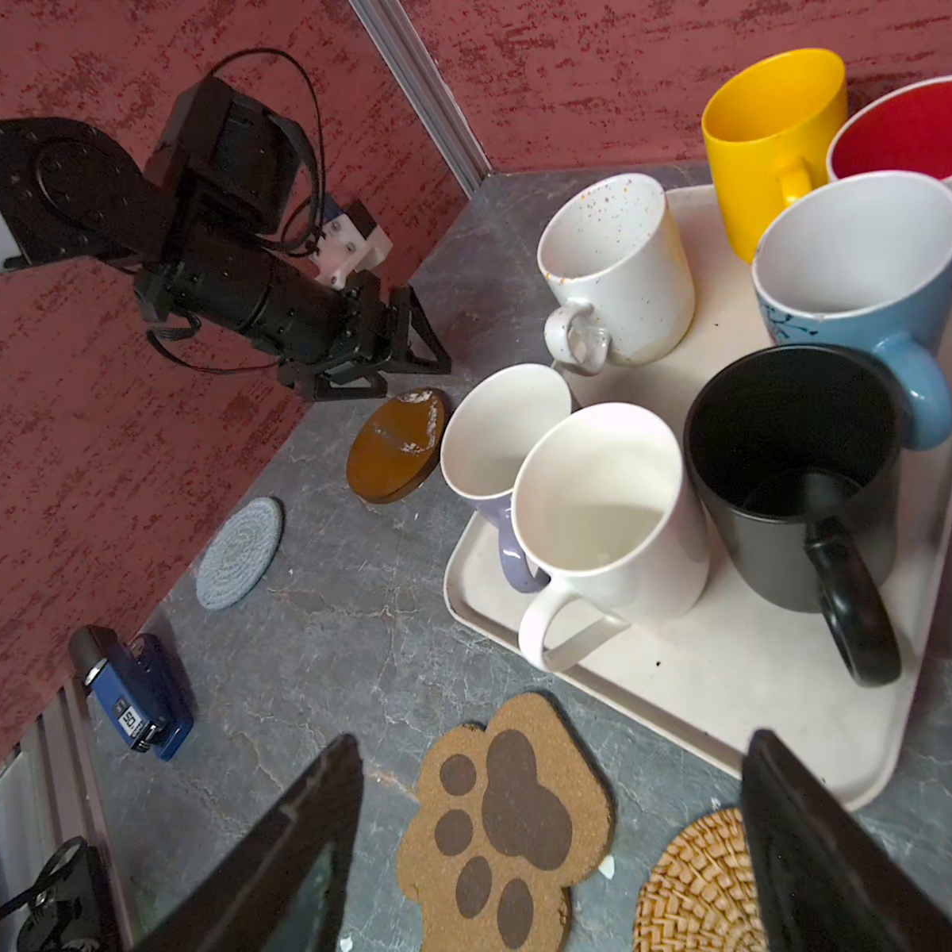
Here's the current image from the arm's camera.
Operator: How much further along its pointing direction must the tool tip go to reach the level of the paw coaster at pixel (504, 823)?
Robot: Approx. 109mm
Operator: The paw coaster at pixel (504, 823) is the target. How far do I shift sideways and vertically to align?
Robot: Left 18mm, down 198mm
